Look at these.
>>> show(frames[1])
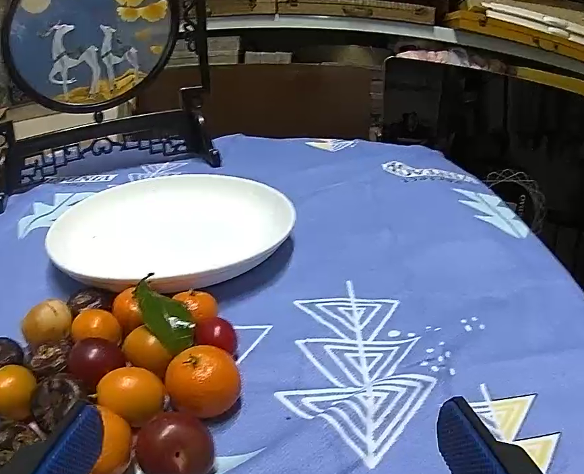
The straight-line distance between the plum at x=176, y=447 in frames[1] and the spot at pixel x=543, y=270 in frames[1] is 38.4 cm.
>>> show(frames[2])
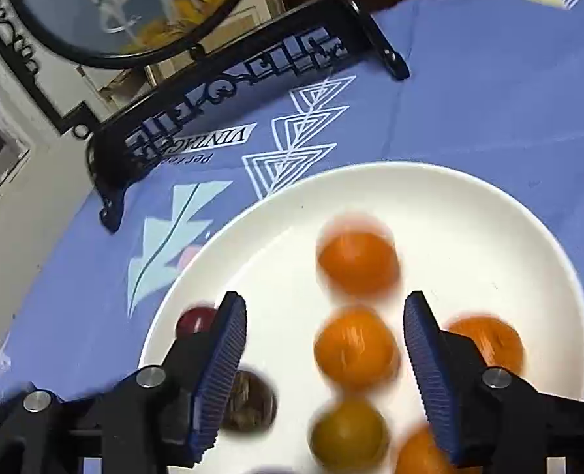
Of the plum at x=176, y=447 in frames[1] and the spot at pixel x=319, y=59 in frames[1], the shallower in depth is the plum at x=176, y=447 in frames[1].
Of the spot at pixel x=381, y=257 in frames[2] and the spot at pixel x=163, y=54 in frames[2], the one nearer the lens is the spot at pixel x=381, y=257 in frames[2].
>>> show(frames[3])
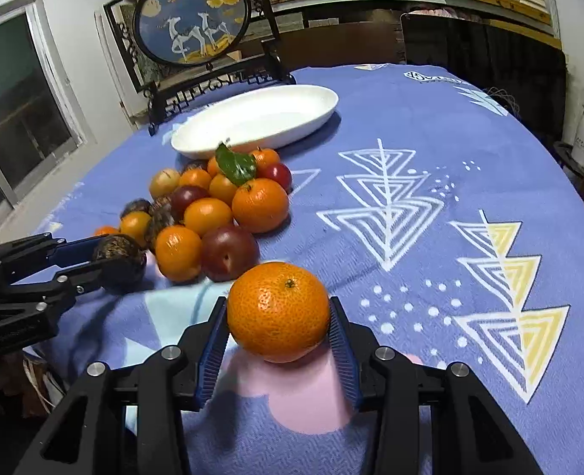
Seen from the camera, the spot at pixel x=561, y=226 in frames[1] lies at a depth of 133.1 cm.
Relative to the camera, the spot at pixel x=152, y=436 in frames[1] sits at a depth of 17.5 cm.
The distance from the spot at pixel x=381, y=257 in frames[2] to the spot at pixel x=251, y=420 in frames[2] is 11.5 cm.
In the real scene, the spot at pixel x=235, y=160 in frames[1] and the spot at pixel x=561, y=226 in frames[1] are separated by 126.8 cm, point to point.
